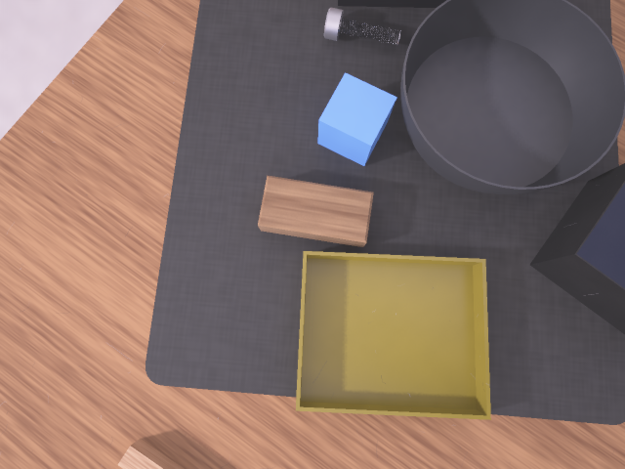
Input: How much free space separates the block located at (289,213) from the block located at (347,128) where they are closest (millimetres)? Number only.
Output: 22
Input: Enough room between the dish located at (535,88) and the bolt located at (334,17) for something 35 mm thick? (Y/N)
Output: N
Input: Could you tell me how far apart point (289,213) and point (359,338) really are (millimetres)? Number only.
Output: 85
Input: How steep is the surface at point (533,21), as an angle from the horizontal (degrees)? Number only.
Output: 76
